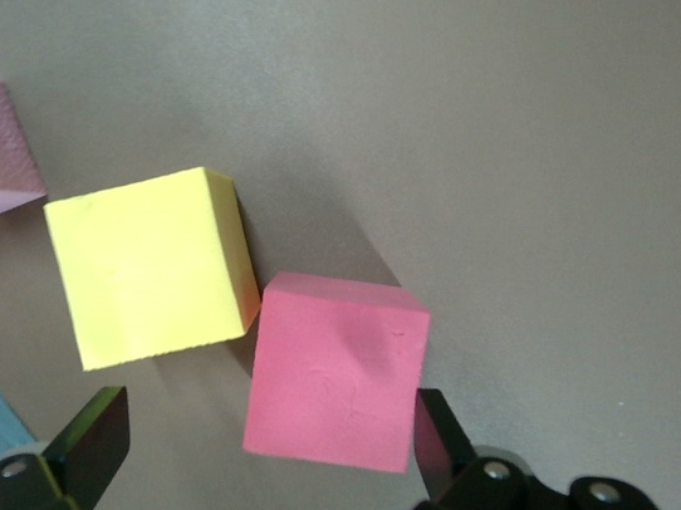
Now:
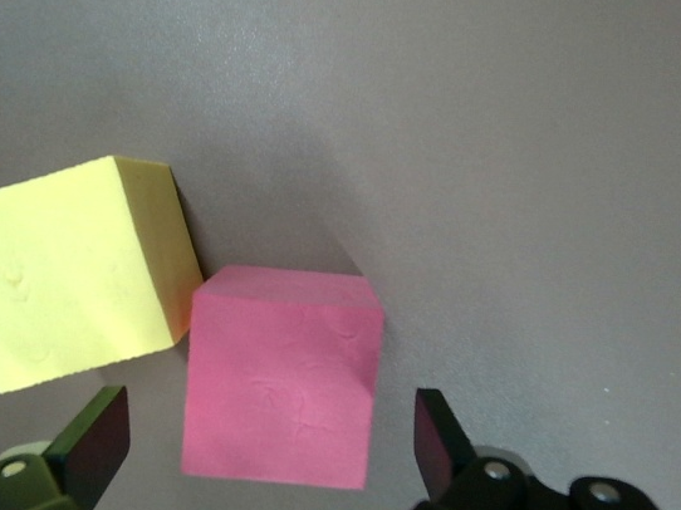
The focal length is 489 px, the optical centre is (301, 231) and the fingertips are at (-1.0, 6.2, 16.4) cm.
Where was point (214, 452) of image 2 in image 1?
[274, 433]
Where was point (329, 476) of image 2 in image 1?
[376, 460]
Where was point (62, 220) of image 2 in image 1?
[155, 220]
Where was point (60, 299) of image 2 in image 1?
[149, 289]
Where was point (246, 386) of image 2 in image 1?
[306, 374]
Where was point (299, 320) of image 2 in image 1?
[356, 318]
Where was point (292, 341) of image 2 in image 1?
[348, 335]
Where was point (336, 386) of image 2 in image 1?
[385, 377]
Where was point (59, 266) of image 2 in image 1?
[150, 261]
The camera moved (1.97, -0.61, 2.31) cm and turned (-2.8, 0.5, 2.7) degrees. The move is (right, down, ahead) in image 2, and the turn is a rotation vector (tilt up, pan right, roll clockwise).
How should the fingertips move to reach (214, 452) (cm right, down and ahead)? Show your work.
Match in image 1: (274, 433)
Lens distortion: small
With the camera's turn undone = (274, 433) rotated by (2.8, -0.5, -2.7) degrees = (279, 407)
Disparity in x = 279 - 214 = 65 px
Pixels from centre = 279 - 301 = -22 px
Depth = (focal length * move right - pixels from centre * move ahead) / disparity = (489 * 1.97 - (-22) * 2.31) / 65 = (963.33 - (-50.82)) / 65 = 1014.15 / 65 = 15.6 cm
Right of the camera = (x - centre x) * depth / focal length = (214 - 301) * 15.6 / 489 = -2.8 cm
Down from the camera = (y - centre y) * depth / focal length = (452 - 231) * 15.6 / 489 = 7.1 cm
From the fingertips = (right, down, depth) - fingertips = (-2.8, 7.1, 15.6) - (-1.0, 6.2, 16.4) = (-1.8, 0.9, -0.8) cm
Between the fingers? yes
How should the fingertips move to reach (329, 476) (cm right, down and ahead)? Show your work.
Match in image 1: (376, 460)
Lens distortion: small
With the camera's turn undone = (376, 460) rotated by (2.8, -0.5, -2.7) degrees = (380, 428)
Disparity in x = 380 - 329 = 51 px
Pixels from centre = 380 - 301 = 79 px
Depth = (focal length * move right - pixels from centre * move ahead) / disparity = (489 * 1.97 - 79 * 2.31) / 51 = (963.33 - 182.49) / 51 = 780.84 / 51 = 15.3 cm
Right of the camera = (x - centre x) * depth / focal length = (329 - 301) * 15.3 / 489 = 0.9 cm
Down from the camera = (y - centre y) * depth / focal length = (476 - 231) * 15.3 / 489 = 7.7 cm
From the fingertips = (right, down, depth) - fingertips = (0.9, 7.7, 15.3) - (-1.0, 6.2, 16.4) = (1.9, 1.5, -1.1) cm
Between the fingers? maybe
